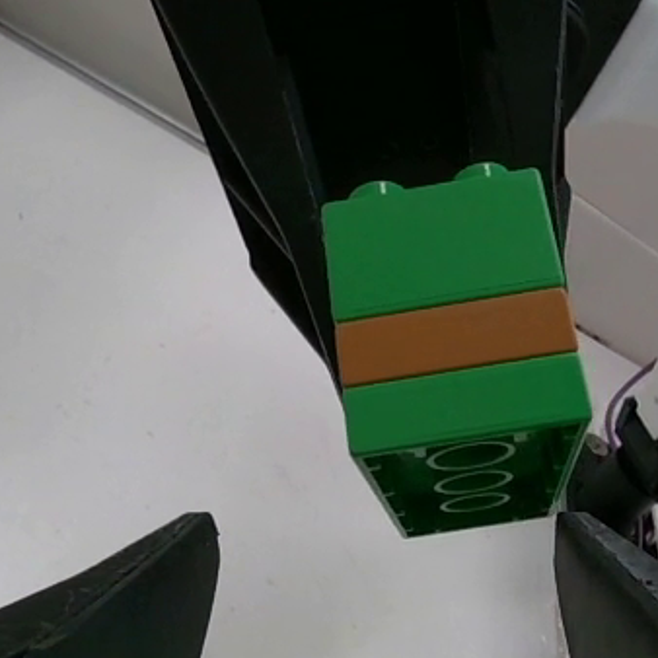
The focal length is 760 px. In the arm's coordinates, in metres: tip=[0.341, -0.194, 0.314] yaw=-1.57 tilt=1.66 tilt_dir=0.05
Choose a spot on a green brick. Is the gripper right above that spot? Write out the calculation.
Green brick: at (472, 238)
Going straight down, the gripper lands at: (380, 527)
Error right in the image ≈ -0.019 m, after correcting for the viewing angle (in raw pixels, the point is right of the landing spot)
Error up in the image ≈ -0.002 m
Image right, in the arm's axes = (cos(yaw), sin(yaw)) = (cos(-1.57), sin(-1.57)) = (0.001, -1.000)
Image up, in the arm's axes = (-sin(yaw), cos(yaw)) = (1.000, 0.001)
Move = error right * image right + error up * image up = -0.019 * (0.001, -1.000) + (-0.002) * (1.000, 0.001) = (-0.002, 0.019) m
Target = tip + move = (0.341, -0.194) + (-0.002, 0.019) = (0.339, -0.175) m
Length of the move = sqrt((-0.002)^2 + 0.019^2) = 0.019 m
Lined up (within 0.02 m)? 0.019 < 0.02, so yes
